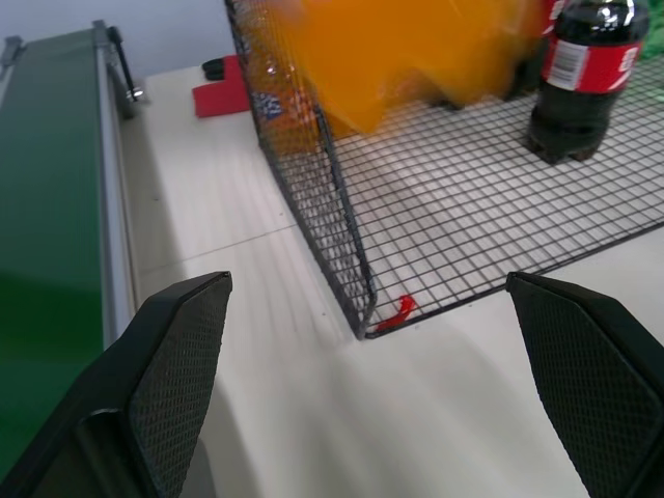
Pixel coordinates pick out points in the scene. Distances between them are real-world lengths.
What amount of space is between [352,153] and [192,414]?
1.165ft

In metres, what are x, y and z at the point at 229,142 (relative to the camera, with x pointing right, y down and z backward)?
(-0.107, -0.113, -0.427)

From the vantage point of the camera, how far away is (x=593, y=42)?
282mm

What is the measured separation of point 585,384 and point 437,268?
0.211m

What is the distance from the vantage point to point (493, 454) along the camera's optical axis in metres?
0.193

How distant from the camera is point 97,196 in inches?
9.94

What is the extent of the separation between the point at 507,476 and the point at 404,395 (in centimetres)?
6.0

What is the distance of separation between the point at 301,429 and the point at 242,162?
0.270m

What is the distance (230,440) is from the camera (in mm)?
210

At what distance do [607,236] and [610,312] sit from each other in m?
0.257

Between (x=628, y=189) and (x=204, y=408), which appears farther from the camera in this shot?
(x=628, y=189)

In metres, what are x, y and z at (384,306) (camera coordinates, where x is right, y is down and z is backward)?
(0.034, 0.036, -0.264)

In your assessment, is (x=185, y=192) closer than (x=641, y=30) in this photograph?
No

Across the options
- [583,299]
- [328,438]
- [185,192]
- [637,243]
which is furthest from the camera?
[185,192]

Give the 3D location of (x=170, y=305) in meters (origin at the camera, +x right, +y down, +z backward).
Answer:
(-0.029, 0.010, -0.074)

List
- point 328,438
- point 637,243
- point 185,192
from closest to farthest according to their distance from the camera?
point 328,438 → point 637,243 → point 185,192

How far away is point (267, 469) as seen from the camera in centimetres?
19.9

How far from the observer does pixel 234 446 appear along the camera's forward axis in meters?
0.208

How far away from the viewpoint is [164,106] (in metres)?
0.500

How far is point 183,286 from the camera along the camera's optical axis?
8.6cm

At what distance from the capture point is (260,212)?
345 mm

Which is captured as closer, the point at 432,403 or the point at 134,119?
the point at 432,403

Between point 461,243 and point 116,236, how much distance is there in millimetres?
224
